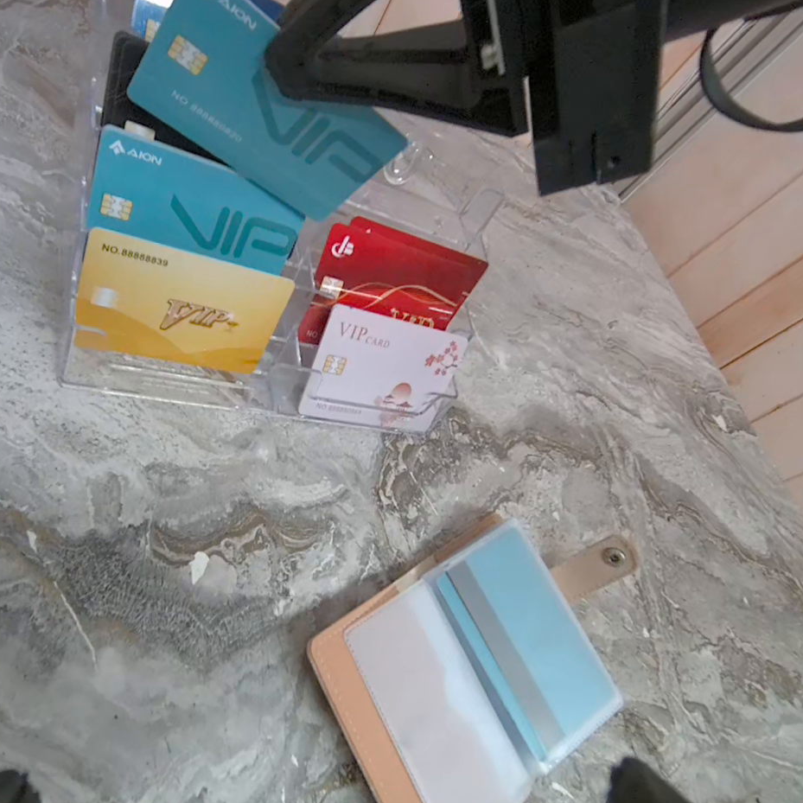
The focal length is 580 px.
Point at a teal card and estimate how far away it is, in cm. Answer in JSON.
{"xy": [267, 90], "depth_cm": 19.6}
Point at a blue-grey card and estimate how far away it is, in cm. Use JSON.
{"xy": [527, 646], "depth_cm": 27.3}
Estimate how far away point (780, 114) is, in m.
0.63
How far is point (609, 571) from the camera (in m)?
0.32
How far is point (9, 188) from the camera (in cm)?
27.2
